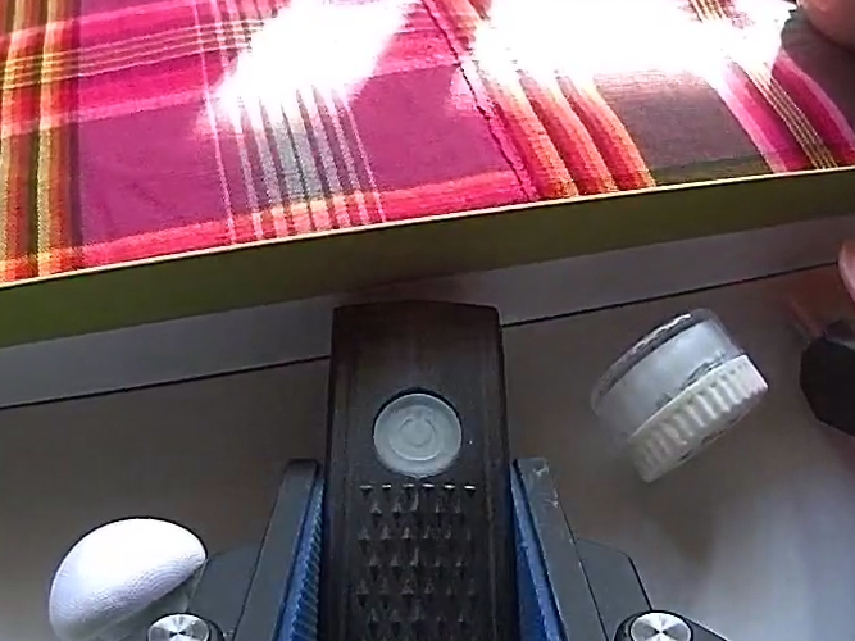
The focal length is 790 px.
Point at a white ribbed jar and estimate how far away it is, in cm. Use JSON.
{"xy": [680, 392], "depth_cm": 11.8}
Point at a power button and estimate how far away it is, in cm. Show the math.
Location: (417, 437)
Endpoints: (372, 435), (462, 435)
Size in pixels = 462 - 372 = 90 px
Real size ~ 1.3 cm
Distance = focal length * real size / size in pixels = 790 * 1.3 / 90 = 11.4 cm
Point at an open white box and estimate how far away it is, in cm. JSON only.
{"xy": [109, 296], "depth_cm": 11.4}
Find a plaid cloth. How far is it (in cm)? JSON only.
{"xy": [160, 78], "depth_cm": 18.2}
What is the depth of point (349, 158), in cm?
17.3
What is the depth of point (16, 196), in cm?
15.8
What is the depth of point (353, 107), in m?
0.18
